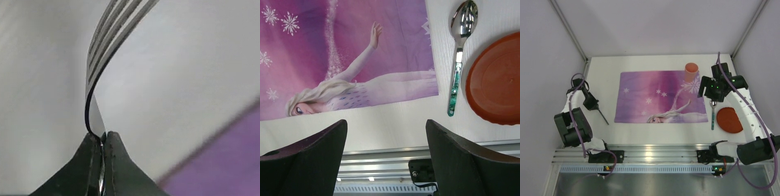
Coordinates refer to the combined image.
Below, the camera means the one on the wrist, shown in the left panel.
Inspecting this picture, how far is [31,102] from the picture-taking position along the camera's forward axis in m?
0.192

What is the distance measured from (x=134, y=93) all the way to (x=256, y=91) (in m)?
0.087

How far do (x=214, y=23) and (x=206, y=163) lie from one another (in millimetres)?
117

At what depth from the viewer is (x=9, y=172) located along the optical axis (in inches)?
8.65

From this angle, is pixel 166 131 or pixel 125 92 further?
pixel 166 131

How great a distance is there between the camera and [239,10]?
191 mm

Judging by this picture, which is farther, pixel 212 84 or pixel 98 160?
pixel 212 84

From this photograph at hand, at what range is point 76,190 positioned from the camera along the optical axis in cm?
8.0

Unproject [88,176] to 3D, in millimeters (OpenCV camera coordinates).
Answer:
(-12, 23, 92)

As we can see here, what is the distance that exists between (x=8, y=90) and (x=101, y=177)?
0.113 metres

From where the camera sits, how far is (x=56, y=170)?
0.229 metres

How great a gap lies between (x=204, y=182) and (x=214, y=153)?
0.107 ft

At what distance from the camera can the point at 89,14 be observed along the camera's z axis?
171 millimetres

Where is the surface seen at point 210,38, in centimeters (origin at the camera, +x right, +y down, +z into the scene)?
(4.8, -3.5, 19.7)

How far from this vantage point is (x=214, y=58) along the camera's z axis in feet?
0.675

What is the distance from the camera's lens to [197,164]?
0.259 m

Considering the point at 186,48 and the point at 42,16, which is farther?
the point at 186,48
